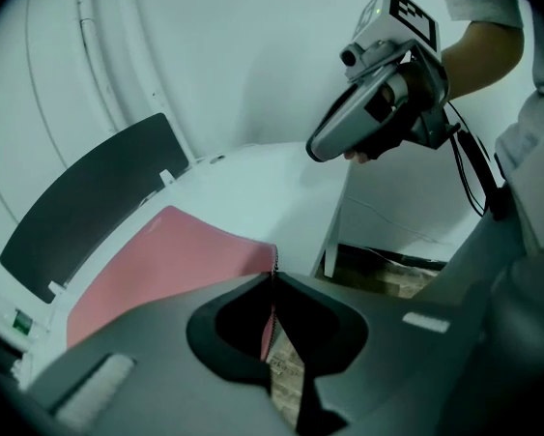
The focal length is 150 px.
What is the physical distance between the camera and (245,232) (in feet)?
0.697

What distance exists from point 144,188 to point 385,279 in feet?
4.186

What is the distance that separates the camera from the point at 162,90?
0.359 m

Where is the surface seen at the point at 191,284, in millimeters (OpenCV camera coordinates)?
(-102, 87, 166)

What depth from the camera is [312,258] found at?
0.518 feet

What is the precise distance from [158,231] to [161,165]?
12.55 inches

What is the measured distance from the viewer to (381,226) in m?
0.606

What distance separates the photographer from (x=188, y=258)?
7.84 inches

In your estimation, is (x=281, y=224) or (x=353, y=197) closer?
(x=281, y=224)

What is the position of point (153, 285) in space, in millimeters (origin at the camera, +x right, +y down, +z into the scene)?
(-175, 105, 173)

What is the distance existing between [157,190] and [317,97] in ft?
2.123

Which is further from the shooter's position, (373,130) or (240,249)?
(240,249)

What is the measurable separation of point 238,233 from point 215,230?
0.146 ft

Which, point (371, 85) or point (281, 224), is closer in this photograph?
point (371, 85)

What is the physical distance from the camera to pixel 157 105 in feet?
1.200

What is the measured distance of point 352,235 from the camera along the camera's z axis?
733mm

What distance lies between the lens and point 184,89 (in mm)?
471

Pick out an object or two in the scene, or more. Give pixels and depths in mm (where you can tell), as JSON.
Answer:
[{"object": "mat", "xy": [173, 260], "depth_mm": 202}, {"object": "dark partition panel", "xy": [96, 201]}]
